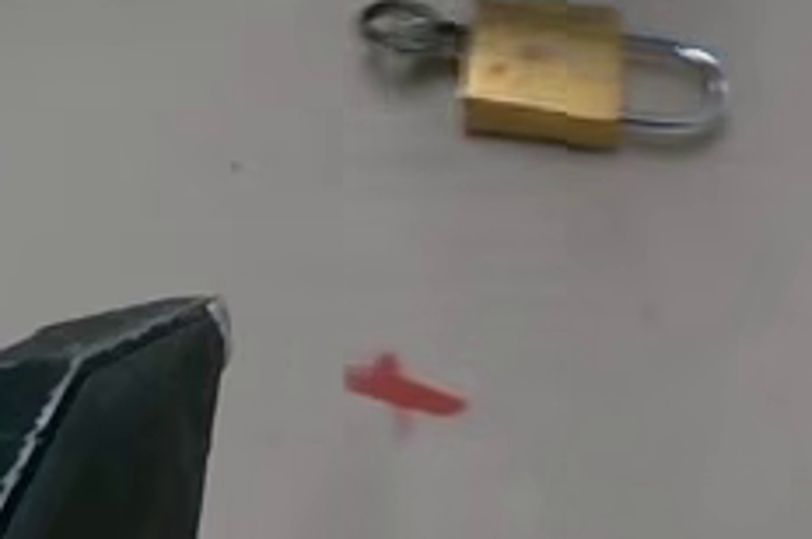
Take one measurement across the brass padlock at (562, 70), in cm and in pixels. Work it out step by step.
Physical size ≈ 5.4 cm
Edge pixels: (375, 47), (726, 92)
Size in pixels = √((726 − 375)² + (92 − 47)²) = 354 px
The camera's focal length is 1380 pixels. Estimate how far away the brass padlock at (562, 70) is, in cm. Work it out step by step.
Distance from the camera = focal length × physical size ÷ size in pixels = 1380 × 5.4 ÷ 354 = 21.1 cm
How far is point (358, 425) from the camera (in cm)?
17.7
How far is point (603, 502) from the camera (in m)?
0.176
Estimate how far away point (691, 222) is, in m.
0.202
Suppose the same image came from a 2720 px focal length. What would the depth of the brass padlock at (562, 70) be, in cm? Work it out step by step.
Distance from the camera = focal length × physical size ÷ size in pixels = 2720 × 5.4 ÷ 354 = 41.5 cm
